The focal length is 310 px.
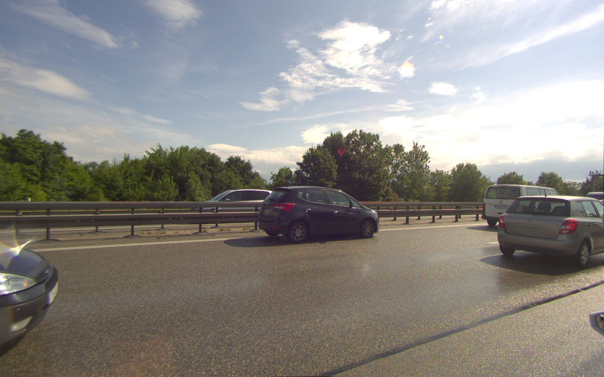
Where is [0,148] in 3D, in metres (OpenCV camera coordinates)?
(-42.61, -5.73, 43.47)

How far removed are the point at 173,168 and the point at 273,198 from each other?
52761 millimetres

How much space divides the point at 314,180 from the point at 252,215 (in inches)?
1271

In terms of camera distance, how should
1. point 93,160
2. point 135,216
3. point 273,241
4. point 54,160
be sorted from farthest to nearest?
1. point 93,160
2. point 54,160
3. point 135,216
4. point 273,241

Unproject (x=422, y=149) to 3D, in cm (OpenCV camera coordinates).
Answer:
(2087, -698, 5479)

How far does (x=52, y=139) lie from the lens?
49.0m

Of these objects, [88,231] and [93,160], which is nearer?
[88,231]

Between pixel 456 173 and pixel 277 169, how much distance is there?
41.3 m

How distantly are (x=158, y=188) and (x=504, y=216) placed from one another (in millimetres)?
47327

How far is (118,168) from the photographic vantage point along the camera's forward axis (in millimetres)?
52462

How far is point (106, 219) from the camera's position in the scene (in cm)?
878

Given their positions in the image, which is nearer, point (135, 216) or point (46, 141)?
point (135, 216)

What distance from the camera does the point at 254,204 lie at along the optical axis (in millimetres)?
8880

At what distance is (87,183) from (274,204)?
57.4 m

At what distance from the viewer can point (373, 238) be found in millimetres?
9620

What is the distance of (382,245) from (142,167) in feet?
200

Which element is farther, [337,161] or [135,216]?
[337,161]

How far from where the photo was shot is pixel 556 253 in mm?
6294

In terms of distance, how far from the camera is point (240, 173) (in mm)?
73038

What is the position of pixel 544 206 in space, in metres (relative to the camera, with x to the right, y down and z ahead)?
(5.29, 0.33, 6.82)

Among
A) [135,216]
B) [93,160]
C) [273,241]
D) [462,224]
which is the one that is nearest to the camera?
[273,241]

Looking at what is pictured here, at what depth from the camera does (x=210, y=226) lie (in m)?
12.0

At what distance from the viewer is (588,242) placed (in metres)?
6.82
